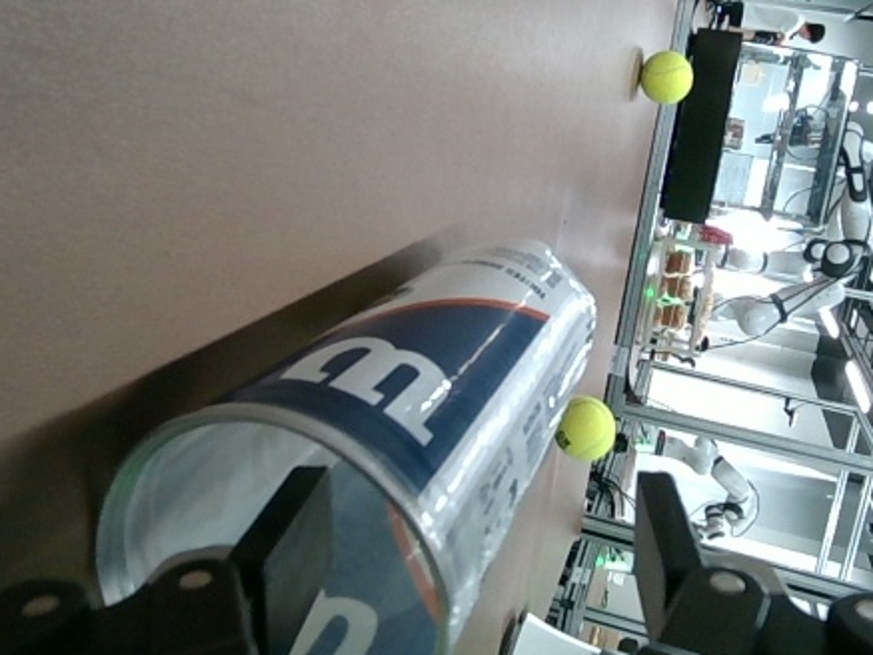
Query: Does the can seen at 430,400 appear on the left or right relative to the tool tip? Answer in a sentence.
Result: In the photo, the can seen at 430,400 is found to the left of the gripper.
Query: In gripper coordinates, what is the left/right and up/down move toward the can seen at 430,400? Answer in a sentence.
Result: Move the gripper 12 millimetres to the left and 26 millimetres up.
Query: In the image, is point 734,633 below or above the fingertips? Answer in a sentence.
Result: Point 734,633 appears below the fingertips in the image.
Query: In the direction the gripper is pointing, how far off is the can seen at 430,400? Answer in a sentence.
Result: In the gripper's forward direction, the gap from the tips to the can seen at 430,400 measures 8 millimetres.
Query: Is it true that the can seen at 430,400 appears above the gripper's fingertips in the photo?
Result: Yes.
